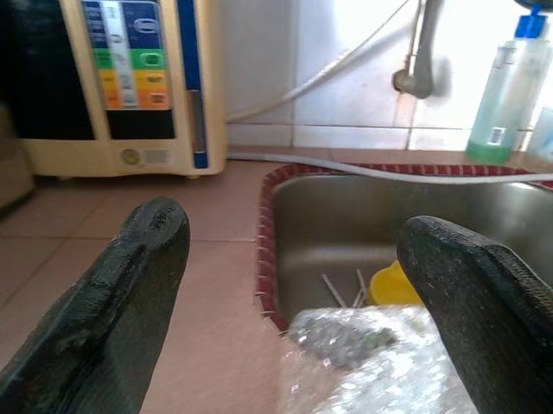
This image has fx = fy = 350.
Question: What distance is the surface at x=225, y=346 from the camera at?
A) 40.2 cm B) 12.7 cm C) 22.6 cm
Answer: C)

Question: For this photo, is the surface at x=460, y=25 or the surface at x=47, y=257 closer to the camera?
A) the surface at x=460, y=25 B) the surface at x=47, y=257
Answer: B)

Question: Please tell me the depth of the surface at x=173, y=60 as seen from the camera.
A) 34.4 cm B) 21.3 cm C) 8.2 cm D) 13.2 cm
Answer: A)

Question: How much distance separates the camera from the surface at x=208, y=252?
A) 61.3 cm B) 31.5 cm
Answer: B)

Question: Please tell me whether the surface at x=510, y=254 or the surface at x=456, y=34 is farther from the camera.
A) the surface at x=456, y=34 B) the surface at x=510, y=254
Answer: A)

